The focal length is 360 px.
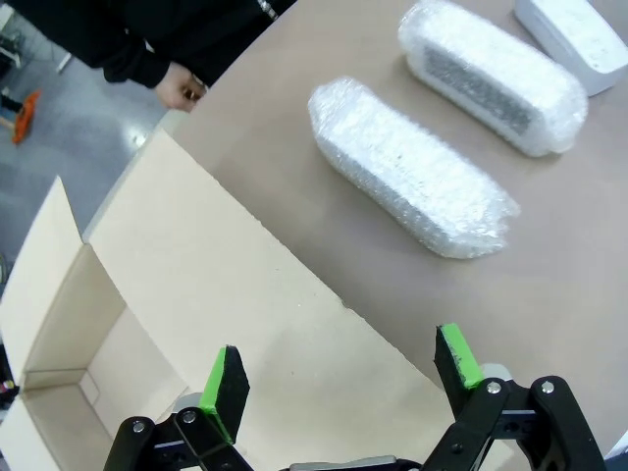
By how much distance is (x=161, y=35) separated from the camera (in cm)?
43.7

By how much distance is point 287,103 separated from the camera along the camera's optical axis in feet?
1.17

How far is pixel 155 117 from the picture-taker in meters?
1.66

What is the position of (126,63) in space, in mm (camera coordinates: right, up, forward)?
(-286, 270, 444)

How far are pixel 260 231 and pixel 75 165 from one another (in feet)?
7.24

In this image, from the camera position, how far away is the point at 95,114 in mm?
1835

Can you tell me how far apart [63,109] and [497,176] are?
273.3cm

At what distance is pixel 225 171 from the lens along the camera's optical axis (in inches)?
14.51

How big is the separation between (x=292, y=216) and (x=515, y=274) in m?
0.21

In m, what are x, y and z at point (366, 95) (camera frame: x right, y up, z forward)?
(0.040, 0.108, 0.250)

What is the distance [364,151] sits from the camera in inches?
9.54

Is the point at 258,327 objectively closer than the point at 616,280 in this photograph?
Yes

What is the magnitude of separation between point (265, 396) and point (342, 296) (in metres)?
0.13

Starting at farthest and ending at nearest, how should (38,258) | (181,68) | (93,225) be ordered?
(93,225), (181,68), (38,258)

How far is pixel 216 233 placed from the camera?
229 millimetres

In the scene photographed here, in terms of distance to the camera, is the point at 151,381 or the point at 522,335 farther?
the point at 151,381

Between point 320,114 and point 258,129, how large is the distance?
128 millimetres

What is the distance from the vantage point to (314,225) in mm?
331

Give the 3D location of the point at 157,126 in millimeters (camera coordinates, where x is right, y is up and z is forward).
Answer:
(-803, 588, 1652)

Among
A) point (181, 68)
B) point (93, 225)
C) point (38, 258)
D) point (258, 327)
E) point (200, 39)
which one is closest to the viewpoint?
point (258, 327)

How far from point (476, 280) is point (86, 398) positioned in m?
0.50

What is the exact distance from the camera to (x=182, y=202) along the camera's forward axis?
0.792ft

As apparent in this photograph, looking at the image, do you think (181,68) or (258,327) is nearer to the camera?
(258,327)
